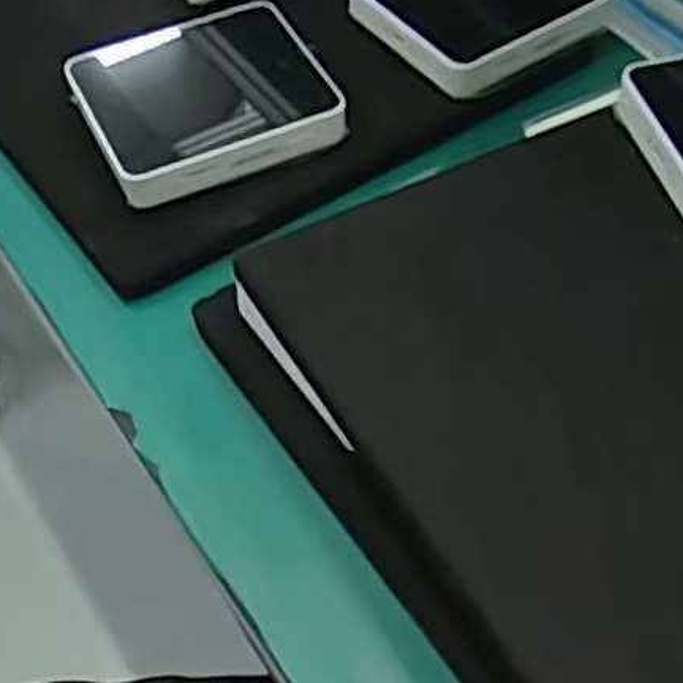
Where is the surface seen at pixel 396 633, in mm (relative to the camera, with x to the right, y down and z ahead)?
(17, 92, 305)

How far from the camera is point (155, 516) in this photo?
1.228 metres

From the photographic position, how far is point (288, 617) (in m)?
0.308

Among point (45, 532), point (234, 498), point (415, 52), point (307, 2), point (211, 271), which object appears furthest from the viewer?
point (45, 532)

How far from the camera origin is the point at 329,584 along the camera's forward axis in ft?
1.033

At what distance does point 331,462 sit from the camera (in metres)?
0.347

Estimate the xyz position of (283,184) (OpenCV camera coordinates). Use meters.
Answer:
(-0.024, -0.064, 0.415)

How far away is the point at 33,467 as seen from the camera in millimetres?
1235

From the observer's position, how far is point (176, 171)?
1.308ft

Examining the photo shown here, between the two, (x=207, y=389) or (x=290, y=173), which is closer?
(x=207, y=389)

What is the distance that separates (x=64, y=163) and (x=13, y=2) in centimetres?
13.7

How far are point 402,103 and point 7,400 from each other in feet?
3.160

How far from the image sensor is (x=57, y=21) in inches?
19.99

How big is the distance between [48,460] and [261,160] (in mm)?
920

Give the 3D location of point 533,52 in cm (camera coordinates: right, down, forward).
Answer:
(8.5, -12.7, 45.1)

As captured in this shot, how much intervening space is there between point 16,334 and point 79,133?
943 mm

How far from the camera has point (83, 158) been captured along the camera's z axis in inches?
17.04

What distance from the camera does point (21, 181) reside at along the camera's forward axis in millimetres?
427

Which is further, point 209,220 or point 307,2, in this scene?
point 307,2

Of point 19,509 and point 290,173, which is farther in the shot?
point 19,509

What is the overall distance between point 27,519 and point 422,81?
933mm

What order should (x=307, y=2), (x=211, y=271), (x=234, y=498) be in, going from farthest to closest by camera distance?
(x=307, y=2) > (x=211, y=271) > (x=234, y=498)

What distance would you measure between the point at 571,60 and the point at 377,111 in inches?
3.92
